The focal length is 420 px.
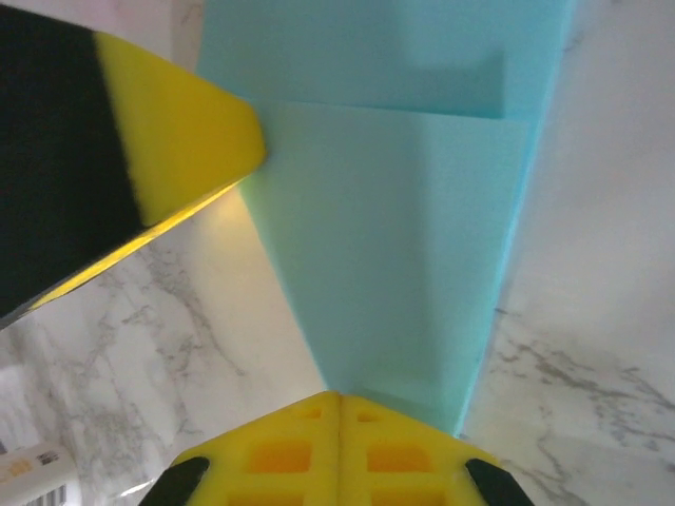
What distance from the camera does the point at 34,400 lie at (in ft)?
0.910

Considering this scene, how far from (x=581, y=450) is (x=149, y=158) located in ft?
0.302

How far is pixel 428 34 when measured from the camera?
7.7cm

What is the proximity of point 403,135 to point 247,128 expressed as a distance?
0.039 m

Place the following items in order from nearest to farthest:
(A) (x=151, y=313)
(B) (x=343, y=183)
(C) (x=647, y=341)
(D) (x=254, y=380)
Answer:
(C) (x=647, y=341) → (B) (x=343, y=183) → (D) (x=254, y=380) → (A) (x=151, y=313)

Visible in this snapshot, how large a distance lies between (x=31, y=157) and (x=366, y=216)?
6.2cm

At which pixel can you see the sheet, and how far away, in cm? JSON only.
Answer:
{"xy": [401, 211], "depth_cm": 8.5}

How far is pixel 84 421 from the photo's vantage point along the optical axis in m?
0.220

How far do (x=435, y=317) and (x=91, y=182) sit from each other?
69 mm

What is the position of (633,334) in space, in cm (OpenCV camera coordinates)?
(4.5, 1.2, 6.2)

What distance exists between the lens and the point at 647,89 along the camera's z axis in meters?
0.058

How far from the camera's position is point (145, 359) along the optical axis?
166mm

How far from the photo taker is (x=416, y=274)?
8.5 cm

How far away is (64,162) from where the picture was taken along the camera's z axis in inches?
2.80

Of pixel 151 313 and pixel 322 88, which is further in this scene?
pixel 151 313

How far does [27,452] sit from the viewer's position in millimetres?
234

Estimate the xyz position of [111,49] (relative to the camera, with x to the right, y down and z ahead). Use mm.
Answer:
(-40, -37, 73)

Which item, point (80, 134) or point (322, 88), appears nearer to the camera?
point (80, 134)
